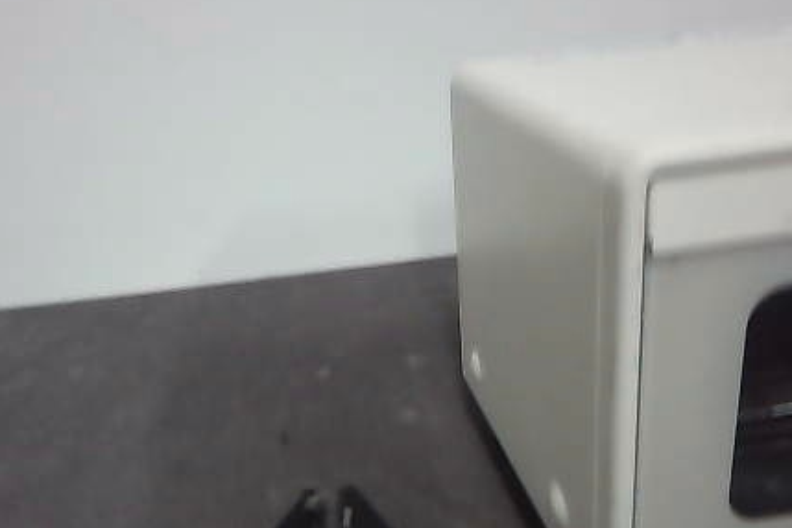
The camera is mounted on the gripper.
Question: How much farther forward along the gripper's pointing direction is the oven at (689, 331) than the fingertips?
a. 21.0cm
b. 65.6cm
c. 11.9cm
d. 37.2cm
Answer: c

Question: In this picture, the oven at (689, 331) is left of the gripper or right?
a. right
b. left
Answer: a

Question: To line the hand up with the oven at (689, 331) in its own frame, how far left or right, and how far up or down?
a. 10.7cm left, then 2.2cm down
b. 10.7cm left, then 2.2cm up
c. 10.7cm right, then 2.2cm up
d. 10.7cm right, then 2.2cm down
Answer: d

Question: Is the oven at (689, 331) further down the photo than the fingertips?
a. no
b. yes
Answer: a

